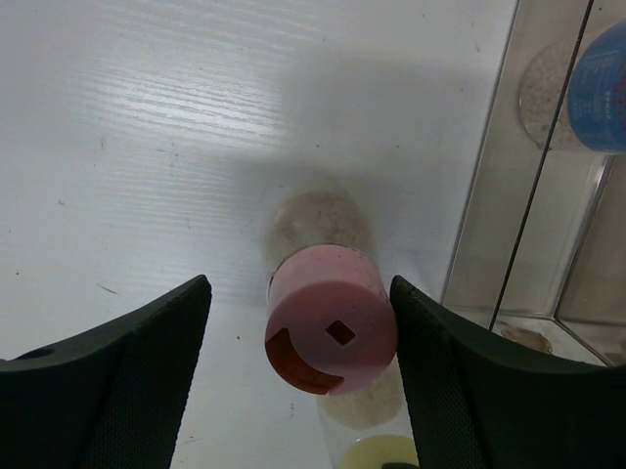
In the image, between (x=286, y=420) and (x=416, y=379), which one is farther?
(x=286, y=420)

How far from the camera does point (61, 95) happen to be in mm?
203

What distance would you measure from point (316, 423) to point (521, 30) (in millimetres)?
276

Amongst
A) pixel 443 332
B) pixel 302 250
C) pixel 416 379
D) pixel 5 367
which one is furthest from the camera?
pixel 302 250

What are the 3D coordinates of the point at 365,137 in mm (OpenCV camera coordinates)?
(29, -56, 215)

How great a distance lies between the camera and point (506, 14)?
0.20 m

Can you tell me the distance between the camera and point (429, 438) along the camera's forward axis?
0.10 meters

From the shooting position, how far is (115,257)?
232 mm

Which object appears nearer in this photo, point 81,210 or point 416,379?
point 416,379

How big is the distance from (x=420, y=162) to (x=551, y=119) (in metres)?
0.07

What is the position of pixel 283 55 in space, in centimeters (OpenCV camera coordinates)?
(-1.6, -9.6, 20.0)

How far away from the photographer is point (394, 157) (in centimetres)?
21.9

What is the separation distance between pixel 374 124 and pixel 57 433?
7.59 inches

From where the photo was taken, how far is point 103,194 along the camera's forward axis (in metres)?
0.22

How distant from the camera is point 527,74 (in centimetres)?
20.6

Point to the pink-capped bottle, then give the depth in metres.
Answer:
(331,332), 0.128 metres

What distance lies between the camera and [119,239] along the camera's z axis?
0.749 ft

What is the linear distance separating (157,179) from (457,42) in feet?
0.59
